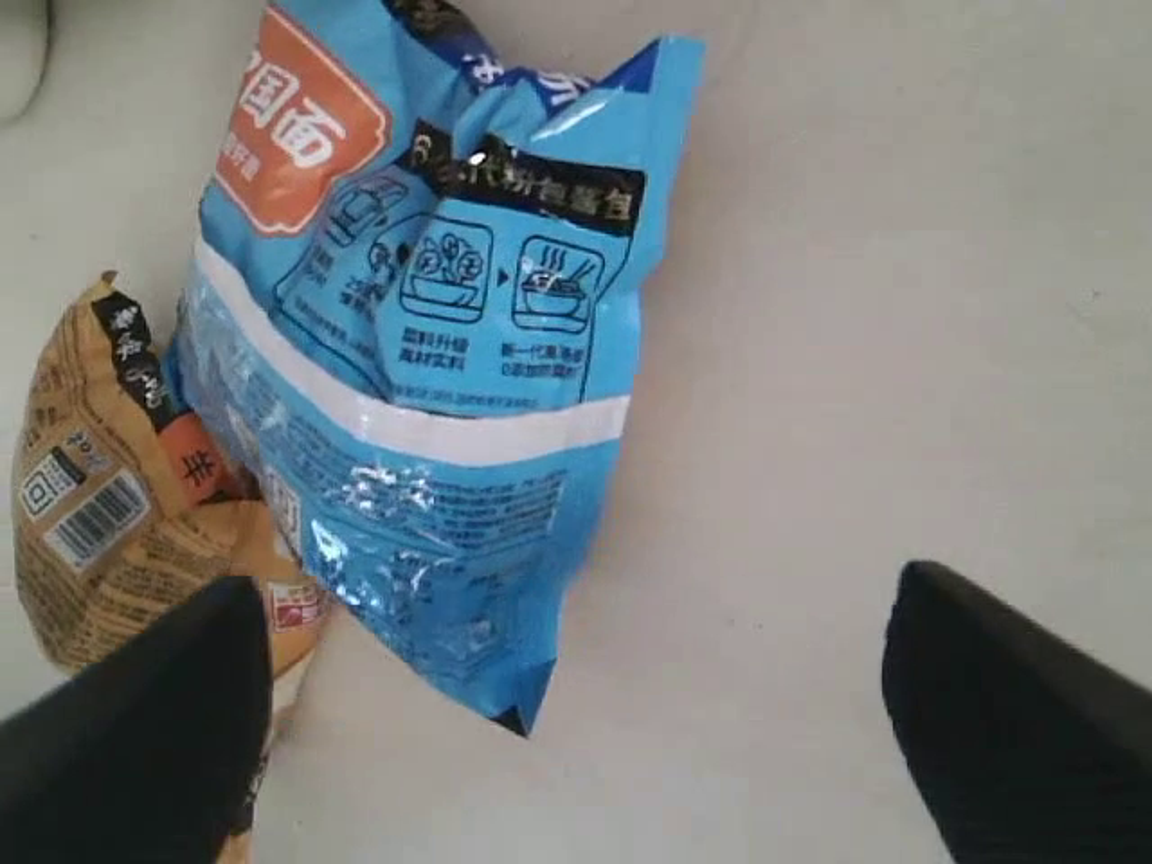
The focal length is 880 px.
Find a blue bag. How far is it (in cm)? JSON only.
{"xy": [429, 243], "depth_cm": 14.7}
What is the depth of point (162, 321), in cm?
32.8
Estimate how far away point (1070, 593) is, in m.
0.146
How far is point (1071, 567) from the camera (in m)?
0.145
